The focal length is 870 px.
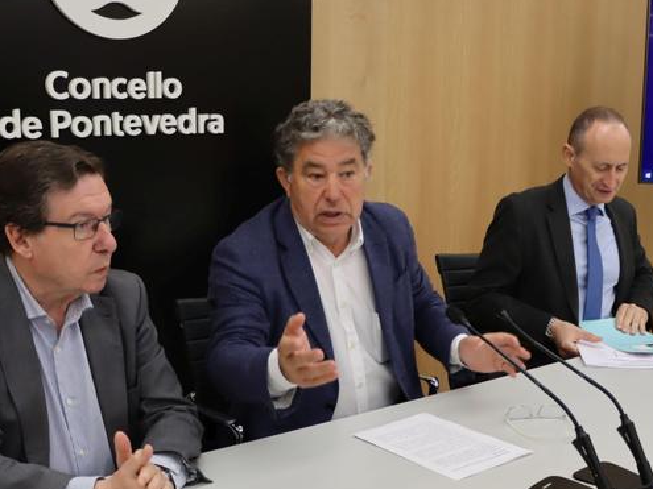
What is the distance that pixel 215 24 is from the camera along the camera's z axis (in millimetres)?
3134

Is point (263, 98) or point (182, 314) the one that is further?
point (263, 98)

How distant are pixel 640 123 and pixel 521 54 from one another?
0.80 m

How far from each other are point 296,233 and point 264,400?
1.67ft

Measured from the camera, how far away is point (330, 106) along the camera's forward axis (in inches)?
90.5

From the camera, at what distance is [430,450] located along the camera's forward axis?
5.94ft

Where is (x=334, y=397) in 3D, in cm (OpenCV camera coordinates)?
(2, 40, 226)

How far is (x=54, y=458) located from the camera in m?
1.80

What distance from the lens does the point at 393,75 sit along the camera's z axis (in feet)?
12.4

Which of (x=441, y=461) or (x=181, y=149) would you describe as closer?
(x=441, y=461)

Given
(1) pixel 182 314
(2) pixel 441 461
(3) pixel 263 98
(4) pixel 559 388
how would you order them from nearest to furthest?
(2) pixel 441 461
(4) pixel 559 388
(1) pixel 182 314
(3) pixel 263 98

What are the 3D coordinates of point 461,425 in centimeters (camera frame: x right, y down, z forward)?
(31, 42, 197)

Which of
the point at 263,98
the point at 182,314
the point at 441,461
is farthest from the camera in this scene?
the point at 263,98

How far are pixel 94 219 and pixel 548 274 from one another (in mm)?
1768

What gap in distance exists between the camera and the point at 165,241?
311 centimetres

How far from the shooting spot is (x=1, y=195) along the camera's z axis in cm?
174

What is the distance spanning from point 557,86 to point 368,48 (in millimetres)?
1130

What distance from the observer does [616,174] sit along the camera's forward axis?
9.73ft

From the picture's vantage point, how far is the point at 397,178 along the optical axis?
12.7 ft

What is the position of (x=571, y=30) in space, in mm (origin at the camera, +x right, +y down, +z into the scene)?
(1210, -1052, 4265)

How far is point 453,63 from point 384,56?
1.27 feet

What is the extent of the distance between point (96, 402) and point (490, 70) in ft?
9.14

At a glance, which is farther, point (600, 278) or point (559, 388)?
point (600, 278)
